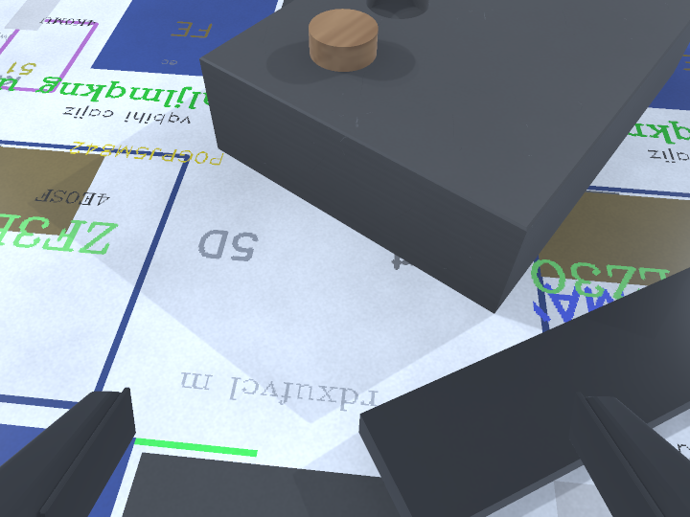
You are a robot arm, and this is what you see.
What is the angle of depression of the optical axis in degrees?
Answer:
52
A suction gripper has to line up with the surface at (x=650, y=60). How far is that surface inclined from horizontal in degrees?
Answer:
1
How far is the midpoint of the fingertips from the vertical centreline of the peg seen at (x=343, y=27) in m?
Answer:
0.096
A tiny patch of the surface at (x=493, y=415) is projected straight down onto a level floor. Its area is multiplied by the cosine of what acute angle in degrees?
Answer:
0
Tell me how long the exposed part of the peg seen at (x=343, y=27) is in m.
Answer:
0.007
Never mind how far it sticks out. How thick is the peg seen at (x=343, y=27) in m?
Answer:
0.017
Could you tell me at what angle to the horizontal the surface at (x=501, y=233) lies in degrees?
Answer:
90
